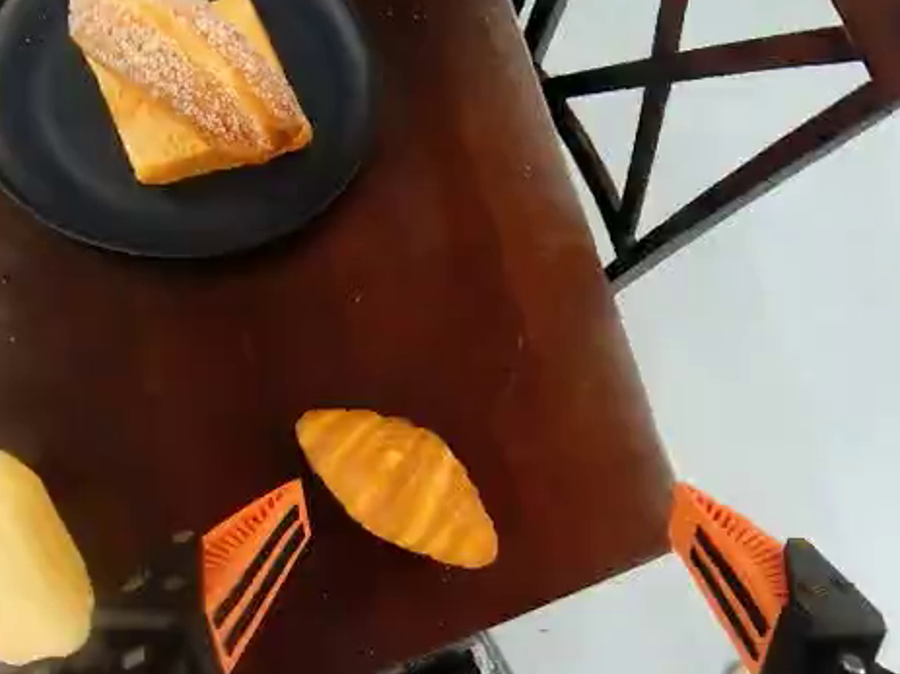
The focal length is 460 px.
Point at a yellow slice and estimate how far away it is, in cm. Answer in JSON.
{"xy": [170, 150], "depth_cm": 28.2}
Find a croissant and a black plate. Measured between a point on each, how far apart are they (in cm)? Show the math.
Croissant: pixel (395, 486), depth ≈ 25.7 cm
Black plate: pixel (43, 166), depth ≈ 27.6 cm
Difference in the image plane ≈ 29.3 cm
Depth difference = 27.6 - 25.7 = 1.9 cm
Total distance = √(difference in the image plane² + depth difference²) = √(29.3² + 1.9²) = 29.4 cm
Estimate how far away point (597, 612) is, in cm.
112.1
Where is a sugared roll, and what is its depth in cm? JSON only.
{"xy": [181, 49], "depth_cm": 23.5}
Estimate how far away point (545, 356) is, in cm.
33.1
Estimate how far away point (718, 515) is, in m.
0.152
